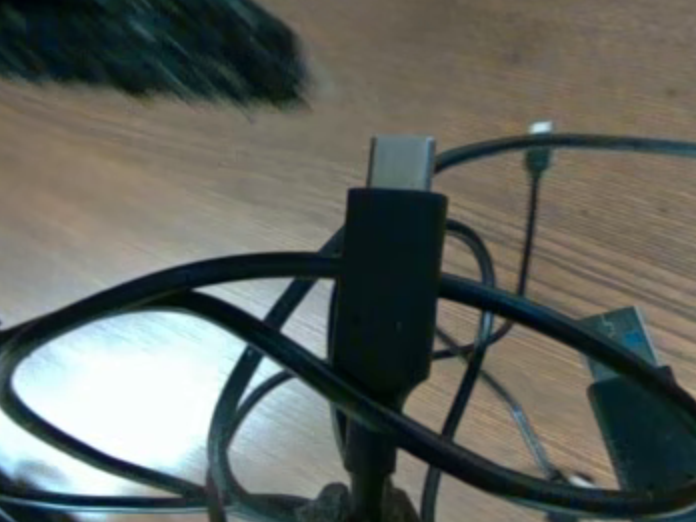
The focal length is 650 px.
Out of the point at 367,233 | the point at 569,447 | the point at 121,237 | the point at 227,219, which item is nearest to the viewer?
the point at 367,233

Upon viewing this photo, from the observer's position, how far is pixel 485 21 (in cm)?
35.0

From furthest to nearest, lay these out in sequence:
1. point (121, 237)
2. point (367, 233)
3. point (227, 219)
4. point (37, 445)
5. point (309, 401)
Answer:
point (37, 445) → point (121, 237) → point (227, 219) → point (309, 401) → point (367, 233)

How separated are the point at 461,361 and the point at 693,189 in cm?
14.6

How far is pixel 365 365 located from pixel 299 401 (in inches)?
13.55

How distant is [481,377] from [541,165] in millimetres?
118

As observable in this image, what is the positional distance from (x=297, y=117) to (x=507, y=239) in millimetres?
158

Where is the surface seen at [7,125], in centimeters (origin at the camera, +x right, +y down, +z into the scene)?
(-29.8, -11.9, 58.0)

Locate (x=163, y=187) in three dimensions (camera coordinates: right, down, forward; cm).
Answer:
(-13.4, -5.4, 48.0)

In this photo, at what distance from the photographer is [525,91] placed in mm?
339

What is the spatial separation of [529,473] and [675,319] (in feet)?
0.363

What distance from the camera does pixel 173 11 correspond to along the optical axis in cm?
9.6

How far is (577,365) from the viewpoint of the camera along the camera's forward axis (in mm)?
325

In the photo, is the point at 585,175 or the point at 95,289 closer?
the point at 585,175

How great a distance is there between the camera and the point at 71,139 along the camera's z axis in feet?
1.752

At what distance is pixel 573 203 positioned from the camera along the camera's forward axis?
0.326 m

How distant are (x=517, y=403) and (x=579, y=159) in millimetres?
131

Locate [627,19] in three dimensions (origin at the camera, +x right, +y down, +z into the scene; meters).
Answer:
(0.135, -0.117, 0.312)

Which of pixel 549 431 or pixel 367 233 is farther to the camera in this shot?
pixel 549 431

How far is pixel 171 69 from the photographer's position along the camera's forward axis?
0.347 ft

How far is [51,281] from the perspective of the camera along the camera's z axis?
55.1 centimetres

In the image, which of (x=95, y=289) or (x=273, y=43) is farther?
(x=95, y=289)

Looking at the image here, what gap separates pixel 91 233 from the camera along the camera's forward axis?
52.3 cm
